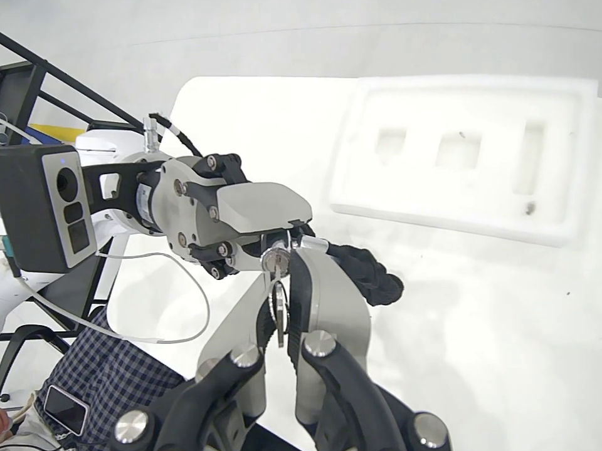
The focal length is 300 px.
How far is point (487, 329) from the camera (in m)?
0.39
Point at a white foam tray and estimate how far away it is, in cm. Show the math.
Pixel: (464, 220)
Endpoints: (345, 133), (587, 165)
Apparent size = √((587 − 345)² + (165 − 133)²) = 244 px
Real size ≈ 31.6 cm
Distance = focal length × real size ÷ apparent size = 300 × 31.6 ÷ 244 = 38.9 cm
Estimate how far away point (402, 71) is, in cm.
109.1
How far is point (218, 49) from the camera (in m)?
1.47
